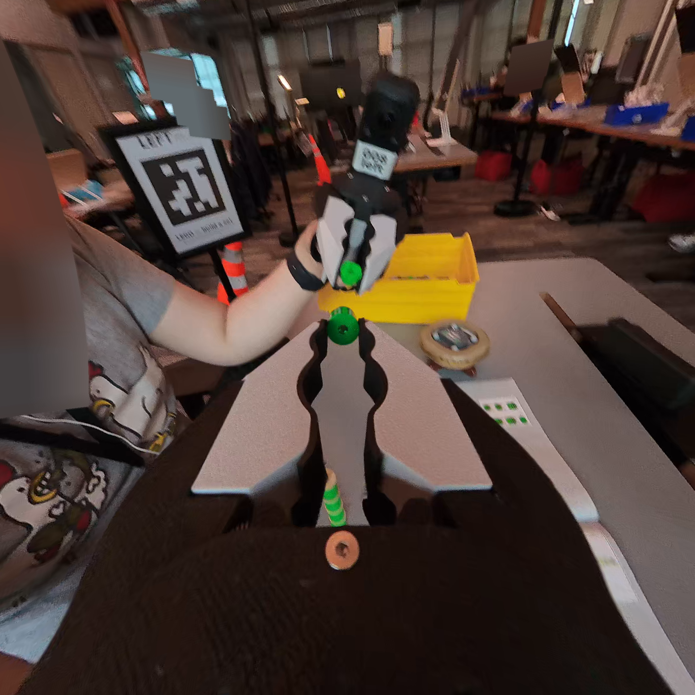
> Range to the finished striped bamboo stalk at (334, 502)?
26.5cm
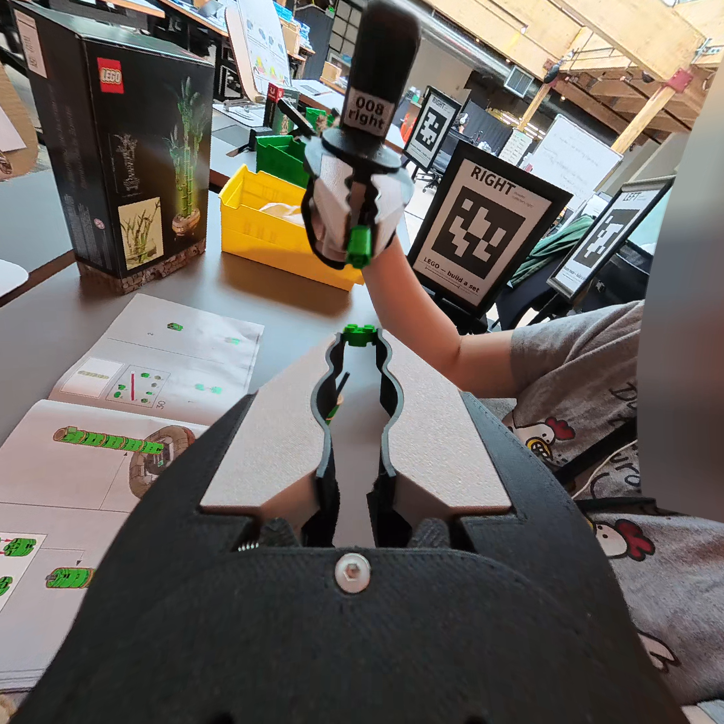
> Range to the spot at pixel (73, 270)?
41.1cm
